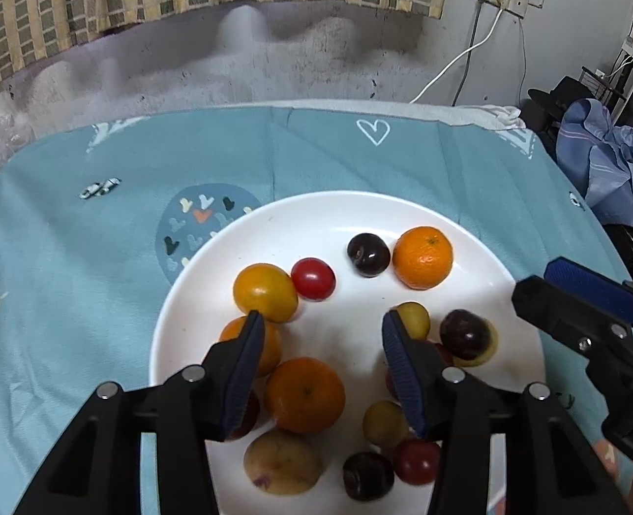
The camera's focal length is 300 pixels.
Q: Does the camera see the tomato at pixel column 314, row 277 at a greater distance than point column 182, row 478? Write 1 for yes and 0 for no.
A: 1
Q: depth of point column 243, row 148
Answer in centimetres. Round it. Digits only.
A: 29
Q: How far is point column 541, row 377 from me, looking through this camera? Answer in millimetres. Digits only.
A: 153
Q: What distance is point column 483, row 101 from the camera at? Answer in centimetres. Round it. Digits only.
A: 85
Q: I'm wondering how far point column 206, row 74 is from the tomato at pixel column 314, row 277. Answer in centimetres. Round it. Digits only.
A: 78
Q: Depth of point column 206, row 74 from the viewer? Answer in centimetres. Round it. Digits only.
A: 69
